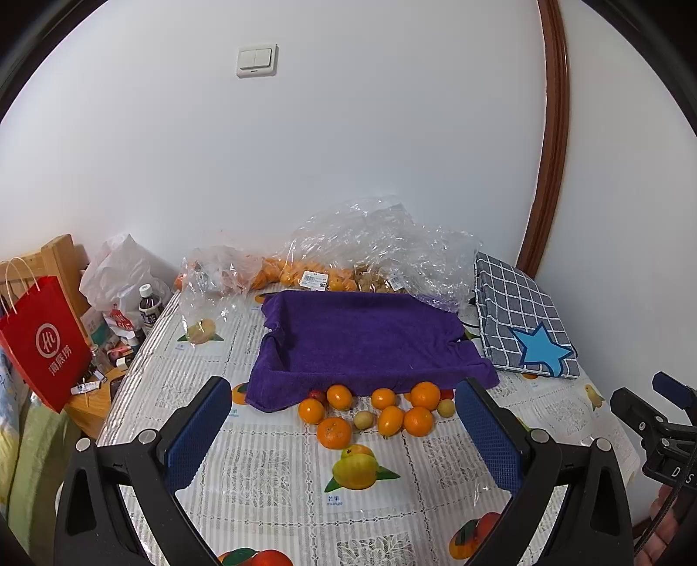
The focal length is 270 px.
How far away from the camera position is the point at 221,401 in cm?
9.6

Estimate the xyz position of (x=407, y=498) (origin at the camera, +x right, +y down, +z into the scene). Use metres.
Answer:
(0.072, 0.220, 0.235)

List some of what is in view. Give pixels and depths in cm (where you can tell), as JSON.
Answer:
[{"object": "purple towel", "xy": [362, 344], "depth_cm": 44.8}, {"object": "bottle", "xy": [150, 307], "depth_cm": 47.6}, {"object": "red fruit", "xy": [317, 395], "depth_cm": 33.6}, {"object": "blue star", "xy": [542, 348], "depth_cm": 43.1}, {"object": "red paper bag", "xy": [44, 344]}]

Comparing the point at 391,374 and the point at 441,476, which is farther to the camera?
the point at 391,374

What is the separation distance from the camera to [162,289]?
1.876 ft

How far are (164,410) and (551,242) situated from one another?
986 mm

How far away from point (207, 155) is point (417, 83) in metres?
0.518

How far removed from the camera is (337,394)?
0.333 metres

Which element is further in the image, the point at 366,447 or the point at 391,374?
the point at 391,374

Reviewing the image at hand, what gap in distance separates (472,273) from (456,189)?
0.245 metres

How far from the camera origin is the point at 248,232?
2.022ft

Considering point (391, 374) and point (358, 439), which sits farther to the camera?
point (391, 374)

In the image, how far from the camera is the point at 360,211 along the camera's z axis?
59.3cm

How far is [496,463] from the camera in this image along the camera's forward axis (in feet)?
0.218

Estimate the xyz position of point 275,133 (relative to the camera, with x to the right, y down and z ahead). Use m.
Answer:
(-0.153, -0.377, 0.496)

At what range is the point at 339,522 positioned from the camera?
210 millimetres

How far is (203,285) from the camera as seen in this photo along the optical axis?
1.516ft

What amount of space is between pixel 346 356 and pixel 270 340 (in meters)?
0.121
